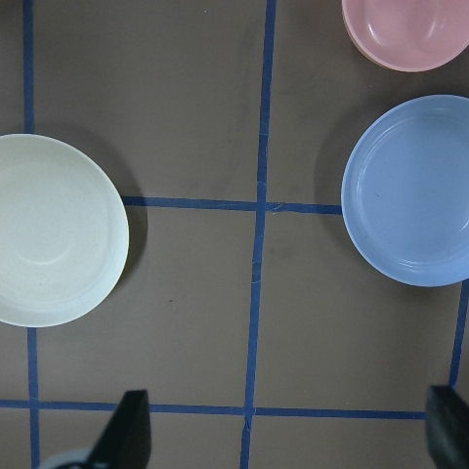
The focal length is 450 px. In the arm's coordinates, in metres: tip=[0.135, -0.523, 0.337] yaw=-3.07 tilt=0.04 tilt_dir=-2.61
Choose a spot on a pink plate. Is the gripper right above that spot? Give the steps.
Pink plate: at (404, 34)
Where the gripper would land: (251, 258)
Gap right in the image ≈ 0.159 m
Gap up in the image ≈ 0.229 m
Image right, in the arm's axes = (cos(yaw), sin(yaw)) = (cos(-3.07), sin(-3.07)) = (-0.997, -0.072)
Image up, in the arm's axes = (-sin(yaw), cos(yaw)) = (0.072, -0.997)
Move = gap right × image right + gap up × image up = 0.159 × (-0.997, -0.072) + 0.229 × (0.072, -0.997) = (-0.142, -0.240) m
Target = tip + move = (0.135, -0.523) + (-0.142, -0.240) = (-0.007, -0.763) m
Distance to move = √((-0.142)² + (-0.240)²) = 0.279 m
Lined up (within 0.02 m)? 0.279 ≥ 0.02, so no
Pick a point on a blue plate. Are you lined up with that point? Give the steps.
Blue plate: at (435, 194)
Where the gripper would land: (251, 258)
Gap right in the image ≈ 0.201 m
Gap up in the image ≈ 0.066 m
Image right, in the arm's axes = (cos(yaw), sin(yaw)) = (cos(-3.07), sin(-3.07)) = (-0.997, -0.072)
Image up, in the arm's axes = (-sin(yaw), cos(yaw)) = (0.072, -0.997)
Move = gap right × image right + gap up × image up = 0.201 × (-0.997, -0.072) + 0.066 × (0.072, -0.997) = (-0.196, -0.080) m
Target = tip + move = (0.135, -0.523) + (-0.196, -0.080) = (-0.061, -0.603) m
Distance to move = √((-0.196)² + (-0.080)²) = 0.212 m
Lined up (within 0.02 m)? 0.212 ≥ 0.02, so no
